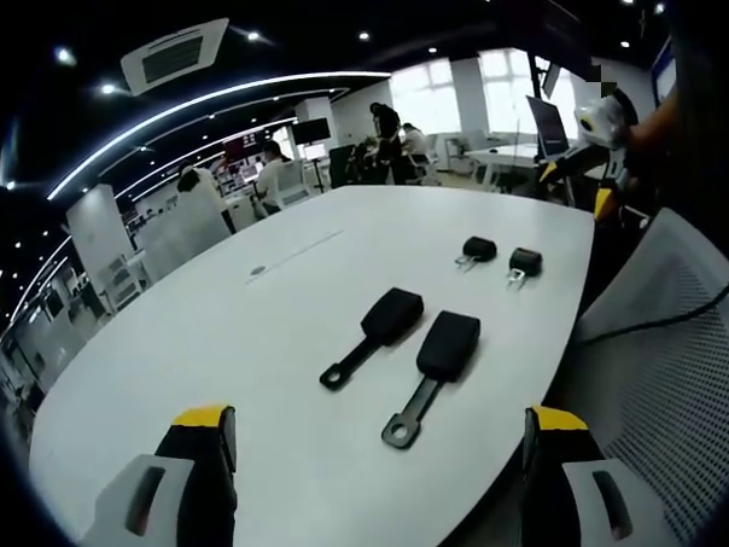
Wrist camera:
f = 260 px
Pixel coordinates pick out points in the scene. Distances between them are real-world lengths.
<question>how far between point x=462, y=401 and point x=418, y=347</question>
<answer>My estimate is 8.8cm.</answer>
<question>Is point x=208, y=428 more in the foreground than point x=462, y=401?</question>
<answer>yes</answer>
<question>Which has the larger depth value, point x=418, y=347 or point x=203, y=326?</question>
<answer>Point x=203, y=326 is further away.</answer>
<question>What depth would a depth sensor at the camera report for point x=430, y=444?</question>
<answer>Looks like 17.9cm.</answer>
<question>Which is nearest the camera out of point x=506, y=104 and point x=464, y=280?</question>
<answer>I'd say point x=464, y=280.</answer>
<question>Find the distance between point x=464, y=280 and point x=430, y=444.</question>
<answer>My estimate is 25.1cm.</answer>
